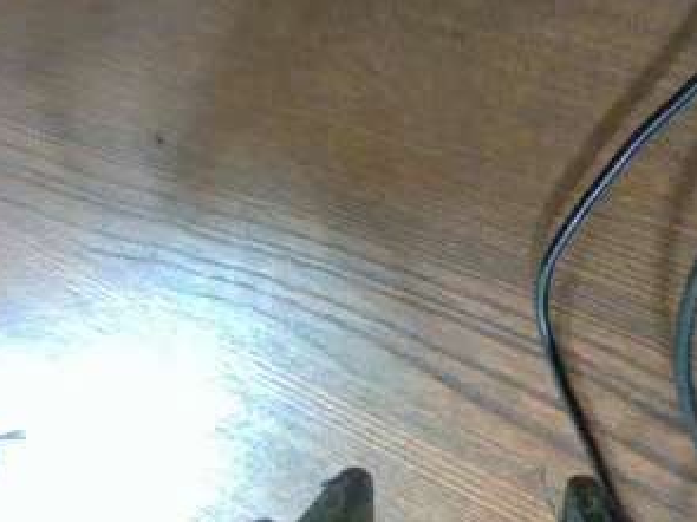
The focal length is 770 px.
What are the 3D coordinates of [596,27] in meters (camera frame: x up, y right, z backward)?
(0.060, 0.063, -0.187)

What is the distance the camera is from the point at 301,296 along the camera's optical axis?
0.247 metres

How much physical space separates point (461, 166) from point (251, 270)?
81 millimetres

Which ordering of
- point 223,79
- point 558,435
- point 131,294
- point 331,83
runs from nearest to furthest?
point 558,435
point 331,83
point 223,79
point 131,294

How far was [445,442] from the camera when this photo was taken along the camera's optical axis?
22.6cm

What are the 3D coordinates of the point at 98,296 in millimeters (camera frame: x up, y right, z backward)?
(-12, -88, -294)

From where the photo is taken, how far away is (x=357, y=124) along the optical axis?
0.228 m

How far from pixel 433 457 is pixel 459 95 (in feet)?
0.347

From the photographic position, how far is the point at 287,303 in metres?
0.250

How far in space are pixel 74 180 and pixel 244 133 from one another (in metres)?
0.078

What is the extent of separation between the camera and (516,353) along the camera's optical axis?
8.28 inches

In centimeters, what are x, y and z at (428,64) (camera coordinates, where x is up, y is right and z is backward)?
(5.5, 2.3, -21.3)

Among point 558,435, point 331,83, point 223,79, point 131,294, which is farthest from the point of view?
point 131,294

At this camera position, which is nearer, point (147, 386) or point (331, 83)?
point (331, 83)

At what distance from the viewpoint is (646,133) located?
18.3 centimetres

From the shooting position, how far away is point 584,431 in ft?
0.663

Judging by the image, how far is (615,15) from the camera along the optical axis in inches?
7.23

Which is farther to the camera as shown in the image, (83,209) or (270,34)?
(83,209)

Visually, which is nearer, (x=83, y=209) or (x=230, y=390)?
(x=230, y=390)

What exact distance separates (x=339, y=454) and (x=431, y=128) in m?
0.106

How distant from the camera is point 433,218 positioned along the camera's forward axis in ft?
0.717

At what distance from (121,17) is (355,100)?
0.316 ft

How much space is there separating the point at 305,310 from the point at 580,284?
8.9 centimetres
